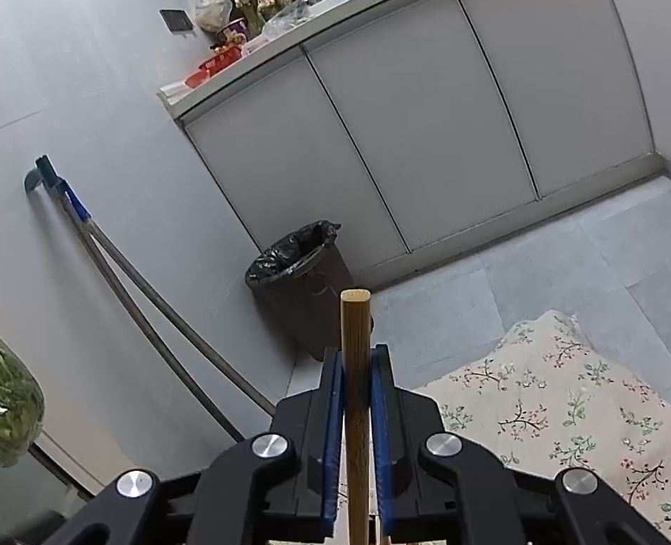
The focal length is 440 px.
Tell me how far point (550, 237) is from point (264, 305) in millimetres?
822

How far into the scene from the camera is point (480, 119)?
40.34 inches

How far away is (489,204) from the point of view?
115.0 centimetres

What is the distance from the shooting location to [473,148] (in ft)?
3.509

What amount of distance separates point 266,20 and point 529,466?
1637 millimetres

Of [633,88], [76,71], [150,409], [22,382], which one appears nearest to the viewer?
[22,382]

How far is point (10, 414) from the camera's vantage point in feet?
0.859

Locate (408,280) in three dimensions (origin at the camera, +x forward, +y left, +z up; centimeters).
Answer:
(130.7, -22.0, -2.6)

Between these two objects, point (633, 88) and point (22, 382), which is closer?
point (22, 382)

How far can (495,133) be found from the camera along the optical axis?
1.041 meters

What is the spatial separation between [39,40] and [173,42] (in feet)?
2.014

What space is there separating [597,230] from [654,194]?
0.761ft

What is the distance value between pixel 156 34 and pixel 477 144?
40.47 inches

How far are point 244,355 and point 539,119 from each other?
96.8 centimetres

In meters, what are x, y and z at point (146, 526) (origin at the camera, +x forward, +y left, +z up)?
(0.061, 0.033, -0.044)

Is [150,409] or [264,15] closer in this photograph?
[150,409]

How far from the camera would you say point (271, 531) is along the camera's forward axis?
6.9 cm

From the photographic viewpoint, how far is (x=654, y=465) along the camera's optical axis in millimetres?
289

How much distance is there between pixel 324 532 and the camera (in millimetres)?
70

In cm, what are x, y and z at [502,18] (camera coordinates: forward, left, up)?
(87.8, -40.4, 62.3)

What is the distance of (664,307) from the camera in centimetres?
70.3

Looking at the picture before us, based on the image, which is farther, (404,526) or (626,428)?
(626,428)

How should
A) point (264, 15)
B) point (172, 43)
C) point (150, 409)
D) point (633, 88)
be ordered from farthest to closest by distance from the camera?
1. point (264, 15)
2. point (172, 43)
3. point (633, 88)
4. point (150, 409)
